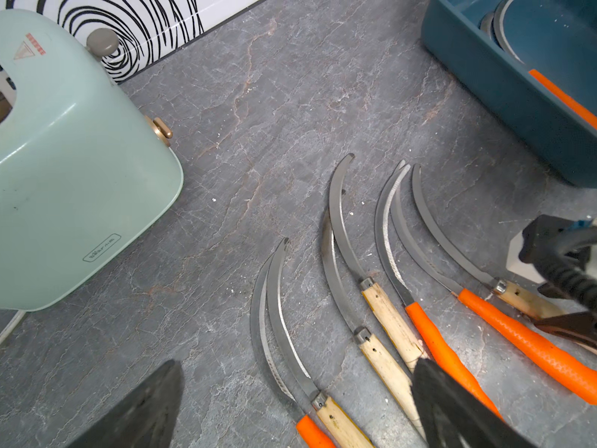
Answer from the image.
Tell me the sideways offset of the mint-green toaster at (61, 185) relative to the end effector. (Unit: inches)
left: 7.1
How far should I advance the hand so its fingertips are level with the mint-green toaster in inches?
4.9
